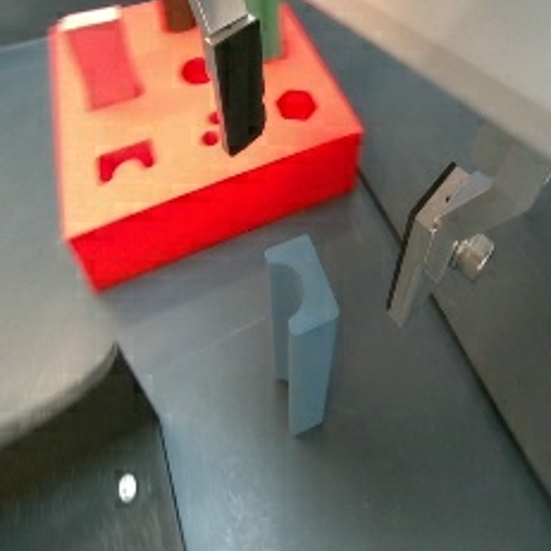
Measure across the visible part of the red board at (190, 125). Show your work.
Real size ≈ 22.9 cm
Edges: (142, 4), (234, 235)
Size in the image = √((234 − 142)² + (235 − 4)²) = 249 px
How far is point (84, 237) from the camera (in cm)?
25.3
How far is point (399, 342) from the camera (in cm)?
27.4
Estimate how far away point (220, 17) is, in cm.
12.7
